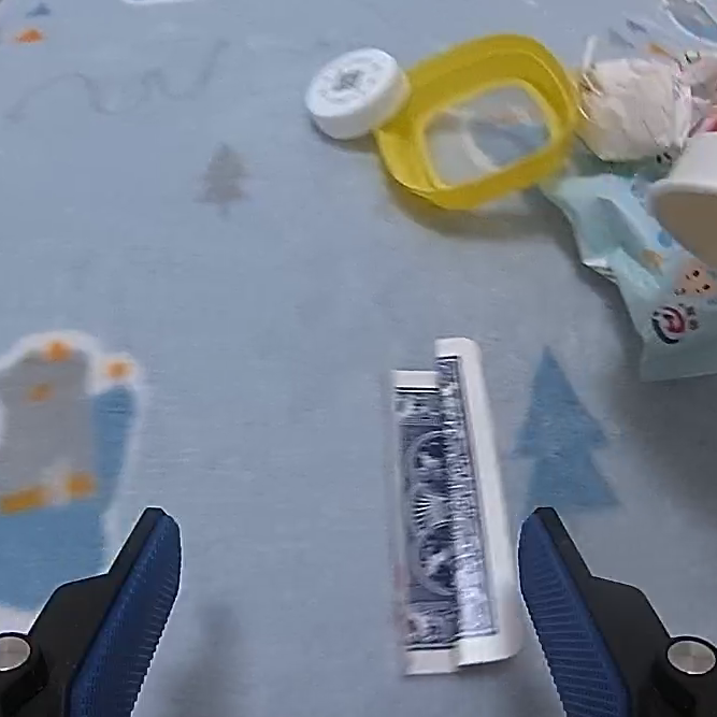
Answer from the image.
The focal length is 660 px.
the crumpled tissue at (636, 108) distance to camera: 19 centimetres
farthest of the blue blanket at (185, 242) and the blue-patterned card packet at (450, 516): the blue blanket
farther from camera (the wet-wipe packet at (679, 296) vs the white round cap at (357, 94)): the white round cap
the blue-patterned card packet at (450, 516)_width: 3 centimetres
